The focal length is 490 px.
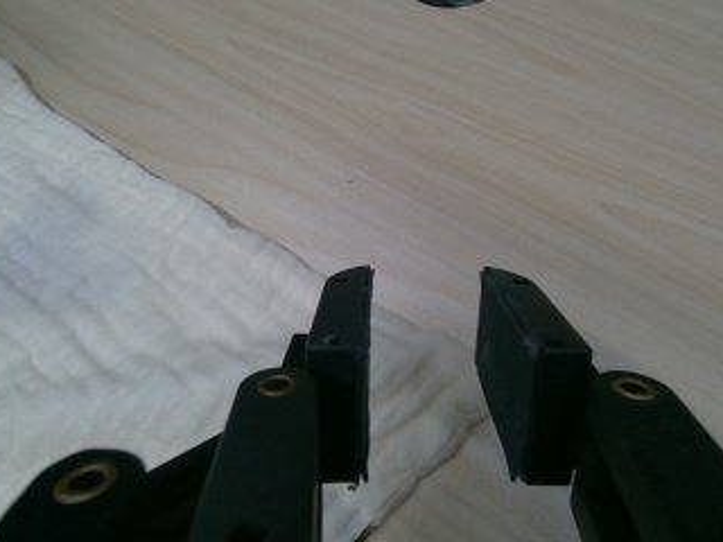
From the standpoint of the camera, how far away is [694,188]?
16.6 cm

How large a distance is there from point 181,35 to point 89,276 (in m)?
0.131

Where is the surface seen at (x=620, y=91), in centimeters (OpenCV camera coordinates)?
(10.3, -7.1, 19.1)

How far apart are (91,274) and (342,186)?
0.094m

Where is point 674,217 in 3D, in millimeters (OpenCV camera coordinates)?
(105, -18, 161)

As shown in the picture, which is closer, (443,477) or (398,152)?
(443,477)

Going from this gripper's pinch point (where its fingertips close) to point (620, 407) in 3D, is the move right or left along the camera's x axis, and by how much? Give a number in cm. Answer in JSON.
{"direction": "right", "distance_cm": 2.1}

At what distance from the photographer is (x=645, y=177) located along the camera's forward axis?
17.0 centimetres

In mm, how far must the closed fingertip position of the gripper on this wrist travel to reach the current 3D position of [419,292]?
47

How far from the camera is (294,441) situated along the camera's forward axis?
0.058m

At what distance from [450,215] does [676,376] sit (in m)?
0.084

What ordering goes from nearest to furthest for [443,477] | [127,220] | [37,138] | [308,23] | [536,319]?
[536,319] < [443,477] < [127,220] < [37,138] < [308,23]

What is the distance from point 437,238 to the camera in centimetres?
16.8

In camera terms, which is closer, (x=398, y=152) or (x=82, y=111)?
(x=398, y=152)

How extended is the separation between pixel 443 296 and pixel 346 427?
0.090 meters

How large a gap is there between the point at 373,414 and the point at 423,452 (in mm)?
17

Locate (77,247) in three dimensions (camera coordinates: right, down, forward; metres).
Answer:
(-0.103, -0.009, 0.181)

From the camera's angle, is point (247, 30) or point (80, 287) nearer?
point (80, 287)

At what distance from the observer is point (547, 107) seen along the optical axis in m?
0.191

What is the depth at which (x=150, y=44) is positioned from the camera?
9.26 inches

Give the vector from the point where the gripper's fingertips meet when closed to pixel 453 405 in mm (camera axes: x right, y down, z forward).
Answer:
(14, 32, 28)

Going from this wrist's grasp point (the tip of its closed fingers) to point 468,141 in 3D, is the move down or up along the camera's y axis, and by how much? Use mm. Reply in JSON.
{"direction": "up", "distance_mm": 56}

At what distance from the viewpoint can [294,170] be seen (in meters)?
0.189

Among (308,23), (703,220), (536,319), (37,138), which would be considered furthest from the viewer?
(308,23)

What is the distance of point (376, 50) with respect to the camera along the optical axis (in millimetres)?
218

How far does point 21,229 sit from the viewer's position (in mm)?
188
